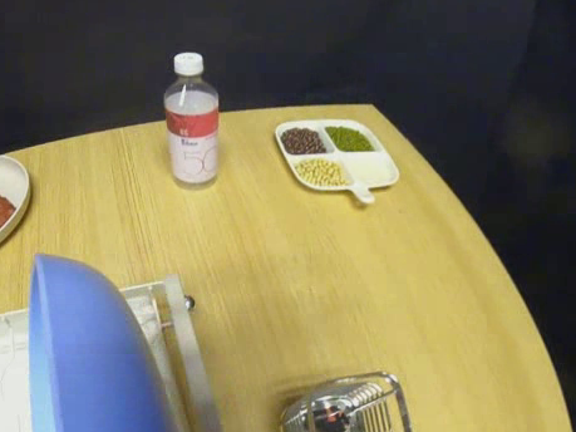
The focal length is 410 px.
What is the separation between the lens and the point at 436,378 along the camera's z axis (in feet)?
1.222

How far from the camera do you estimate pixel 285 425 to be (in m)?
0.291

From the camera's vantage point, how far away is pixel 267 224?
0.466 metres

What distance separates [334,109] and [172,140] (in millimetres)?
322

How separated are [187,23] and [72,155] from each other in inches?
10.71

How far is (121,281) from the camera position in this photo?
38.9 cm

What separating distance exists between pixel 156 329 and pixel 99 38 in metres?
0.450

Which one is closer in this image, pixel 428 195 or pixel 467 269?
pixel 467 269

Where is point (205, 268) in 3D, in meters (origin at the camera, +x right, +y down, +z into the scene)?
(-0.085, 0.061, 0.415)

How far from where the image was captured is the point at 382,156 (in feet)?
1.832

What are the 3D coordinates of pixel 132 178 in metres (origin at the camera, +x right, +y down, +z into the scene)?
(-0.189, -0.058, 0.486)

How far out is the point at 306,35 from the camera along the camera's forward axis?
58.6 cm

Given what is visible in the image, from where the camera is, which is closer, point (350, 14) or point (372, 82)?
point (350, 14)

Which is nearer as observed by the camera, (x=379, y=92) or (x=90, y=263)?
(x=90, y=263)

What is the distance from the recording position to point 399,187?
1.784 feet

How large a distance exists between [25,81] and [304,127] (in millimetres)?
407

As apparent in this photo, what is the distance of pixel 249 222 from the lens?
463mm

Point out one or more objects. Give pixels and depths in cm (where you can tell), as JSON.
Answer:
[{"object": "black cloth wall", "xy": [97, 70], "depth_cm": 51.8}, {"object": "light wooden table", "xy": [334, 297], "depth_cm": 41.6}, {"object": "clear bottle", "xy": [191, 119]}, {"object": "white divided tray", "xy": [335, 156], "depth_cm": 54.6}]
